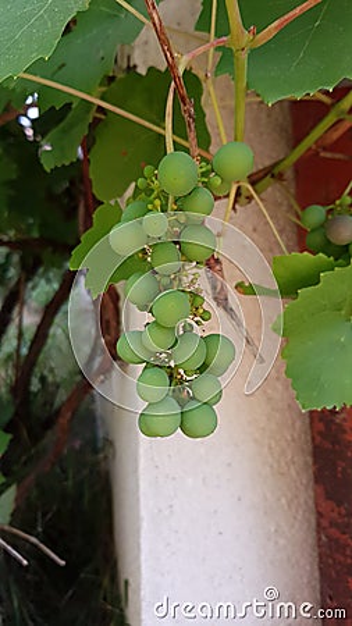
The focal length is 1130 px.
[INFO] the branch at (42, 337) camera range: 664 millimetres.
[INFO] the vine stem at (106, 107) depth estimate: 449 millimetres.
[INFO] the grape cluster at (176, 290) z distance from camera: 353 millimetres.
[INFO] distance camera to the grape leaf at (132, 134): 490 millimetres.
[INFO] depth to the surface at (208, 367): 359 millimetres.
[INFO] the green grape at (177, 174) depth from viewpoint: 347 millimetres.
